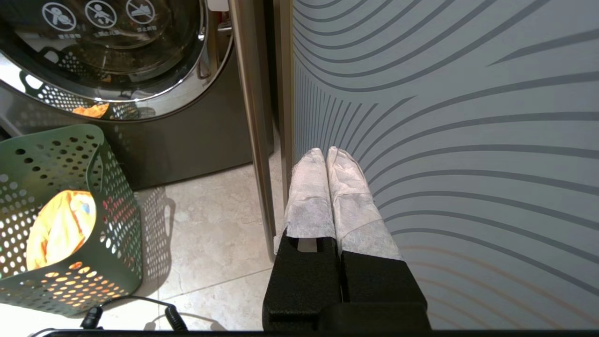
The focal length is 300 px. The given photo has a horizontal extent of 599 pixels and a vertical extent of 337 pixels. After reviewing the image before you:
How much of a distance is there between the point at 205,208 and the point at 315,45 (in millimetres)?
729

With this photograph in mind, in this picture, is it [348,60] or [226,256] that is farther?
[226,256]

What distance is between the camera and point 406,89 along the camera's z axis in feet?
0.655

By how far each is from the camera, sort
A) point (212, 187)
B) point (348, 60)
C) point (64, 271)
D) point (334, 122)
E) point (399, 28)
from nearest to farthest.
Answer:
point (399, 28), point (348, 60), point (334, 122), point (64, 271), point (212, 187)

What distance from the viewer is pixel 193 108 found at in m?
0.792

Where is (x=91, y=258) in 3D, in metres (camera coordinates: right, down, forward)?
(-0.394, 0.175, 0.568)

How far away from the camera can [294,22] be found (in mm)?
348

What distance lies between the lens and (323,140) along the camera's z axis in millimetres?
363

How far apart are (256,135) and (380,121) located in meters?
0.224

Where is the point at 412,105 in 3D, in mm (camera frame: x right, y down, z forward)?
(75, -41, 202)

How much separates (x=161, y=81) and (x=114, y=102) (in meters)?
0.119

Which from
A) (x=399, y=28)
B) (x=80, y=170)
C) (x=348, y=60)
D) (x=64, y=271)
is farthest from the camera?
(x=80, y=170)

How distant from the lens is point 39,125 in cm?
71.5

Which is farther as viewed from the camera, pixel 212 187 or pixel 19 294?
pixel 212 187

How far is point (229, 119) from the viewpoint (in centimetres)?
85.4

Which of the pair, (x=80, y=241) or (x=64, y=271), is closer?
(x=64, y=271)

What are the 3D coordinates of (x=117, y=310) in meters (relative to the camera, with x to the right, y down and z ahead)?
(-0.445, 0.352, 0.734)

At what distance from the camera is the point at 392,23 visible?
18.7cm

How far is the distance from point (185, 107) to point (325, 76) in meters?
0.570

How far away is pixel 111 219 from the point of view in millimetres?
651

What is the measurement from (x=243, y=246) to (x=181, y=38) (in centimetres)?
54.6

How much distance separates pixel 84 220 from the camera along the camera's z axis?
0.755 m

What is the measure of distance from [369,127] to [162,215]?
32.44 inches
